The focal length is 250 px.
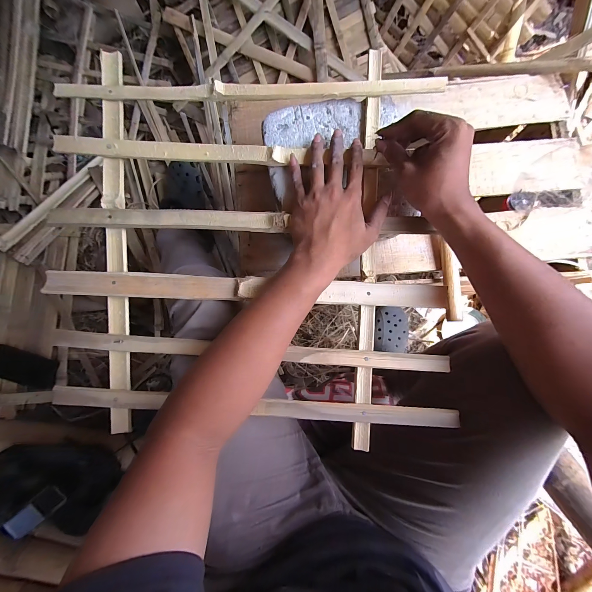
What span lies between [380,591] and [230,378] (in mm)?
266

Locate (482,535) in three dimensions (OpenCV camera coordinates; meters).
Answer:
(0.223, 0.287, 0.299)

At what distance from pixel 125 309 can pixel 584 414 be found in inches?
19.69

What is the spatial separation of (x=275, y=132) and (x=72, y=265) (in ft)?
2.495

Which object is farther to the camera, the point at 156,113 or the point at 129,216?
the point at 156,113

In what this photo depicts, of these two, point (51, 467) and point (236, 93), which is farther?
point (51, 467)

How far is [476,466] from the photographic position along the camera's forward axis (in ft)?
0.956

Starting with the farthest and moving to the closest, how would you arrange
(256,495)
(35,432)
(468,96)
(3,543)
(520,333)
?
(35,432)
(3,543)
(468,96)
(256,495)
(520,333)

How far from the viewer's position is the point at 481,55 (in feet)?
2.288

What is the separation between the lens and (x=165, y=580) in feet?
0.538

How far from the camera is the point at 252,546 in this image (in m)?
0.303

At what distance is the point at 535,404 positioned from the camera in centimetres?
25.4

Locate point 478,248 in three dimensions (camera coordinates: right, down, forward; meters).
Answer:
(0.187, -0.048, 0.255)

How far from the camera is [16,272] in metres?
0.703

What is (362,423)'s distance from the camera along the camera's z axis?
31.2 cm

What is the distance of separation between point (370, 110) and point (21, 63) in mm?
1086

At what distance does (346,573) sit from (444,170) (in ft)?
1.420

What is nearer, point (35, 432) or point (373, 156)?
point (373, 156)

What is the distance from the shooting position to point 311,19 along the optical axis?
652mm

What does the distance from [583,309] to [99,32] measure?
4.248 feet

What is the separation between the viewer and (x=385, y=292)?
0.319m

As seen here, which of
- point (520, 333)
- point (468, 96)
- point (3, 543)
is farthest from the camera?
point (3, 543)

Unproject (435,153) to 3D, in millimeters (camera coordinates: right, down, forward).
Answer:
(142, -145, 254)
